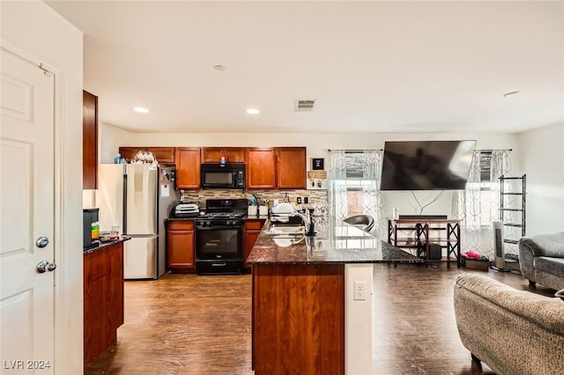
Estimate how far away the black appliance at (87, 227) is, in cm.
209.0
